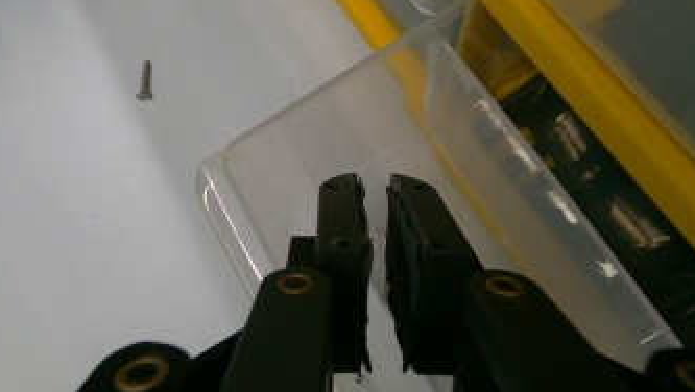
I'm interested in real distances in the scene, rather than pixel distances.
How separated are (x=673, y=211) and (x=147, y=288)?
214 mm

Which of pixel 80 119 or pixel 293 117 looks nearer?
pixel 293 117

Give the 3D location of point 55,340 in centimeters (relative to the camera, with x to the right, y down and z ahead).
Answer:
(-14.7, 7.3, 22.2)

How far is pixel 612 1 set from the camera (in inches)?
3.82

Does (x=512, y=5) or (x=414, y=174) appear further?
(x=414, y=174)

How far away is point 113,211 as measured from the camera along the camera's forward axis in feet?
0.767

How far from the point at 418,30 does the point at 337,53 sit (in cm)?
12.1

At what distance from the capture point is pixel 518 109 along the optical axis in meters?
0.203

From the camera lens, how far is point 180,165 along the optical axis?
9.25 inches

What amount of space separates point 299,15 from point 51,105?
6.05 inches

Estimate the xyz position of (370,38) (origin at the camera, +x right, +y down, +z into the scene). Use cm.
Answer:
(1.1, -7.7, 21.7)

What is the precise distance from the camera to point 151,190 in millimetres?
234

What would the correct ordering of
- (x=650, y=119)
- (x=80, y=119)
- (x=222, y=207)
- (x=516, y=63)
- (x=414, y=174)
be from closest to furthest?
1. (x=650, y=119)
2. (x=222, y=207)
3. (x=516, y=63)
4. (x=414, y=174)
5. (x=80, y=119)

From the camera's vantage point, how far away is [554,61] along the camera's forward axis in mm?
105

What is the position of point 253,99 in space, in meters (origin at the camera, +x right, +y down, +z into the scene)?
(-0.050, -0.052, 0.239)

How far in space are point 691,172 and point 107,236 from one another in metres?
0.240

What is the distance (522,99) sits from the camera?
204mm

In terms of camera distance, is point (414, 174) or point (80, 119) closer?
point (414, 174)

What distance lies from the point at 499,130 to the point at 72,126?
0.763 feet

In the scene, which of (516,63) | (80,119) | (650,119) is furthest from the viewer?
(80,119)

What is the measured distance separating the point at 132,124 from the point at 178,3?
78 mm

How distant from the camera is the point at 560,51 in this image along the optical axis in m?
0.102

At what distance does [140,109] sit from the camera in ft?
0.805
